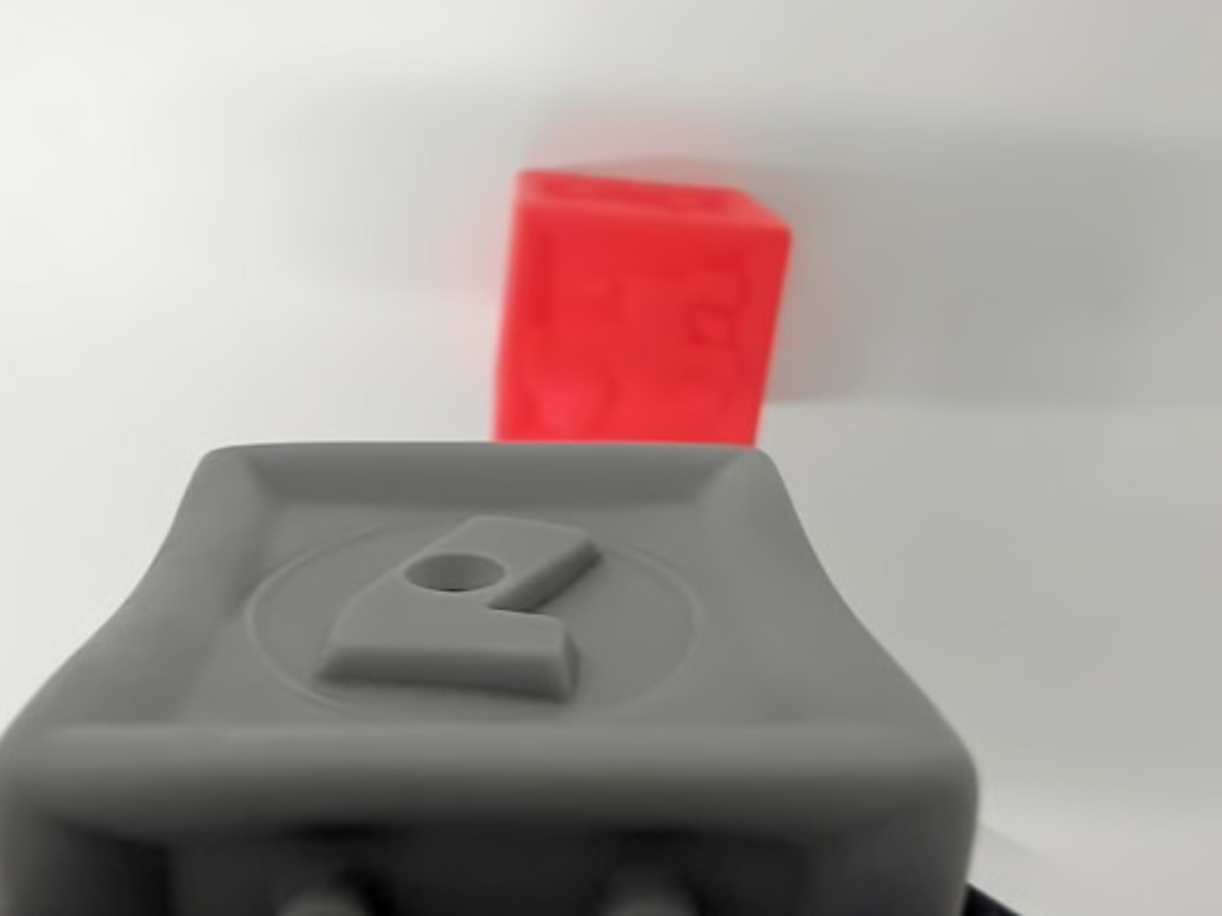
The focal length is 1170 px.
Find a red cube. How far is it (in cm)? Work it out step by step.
Pixel: (643, 293)
Opposite edges: (507, 303), (772, 328)
Apparent span = √((772 - 507)² + (328 - 303)²) = 266 px
Real span ≈ 5.3 cm
Distance from the camera = focal length × real span / apparent span = 1170 × 5.3 / 266 = 23.3 cm
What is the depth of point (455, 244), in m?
0.28
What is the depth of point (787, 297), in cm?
28.4
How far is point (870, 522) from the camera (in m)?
0.30
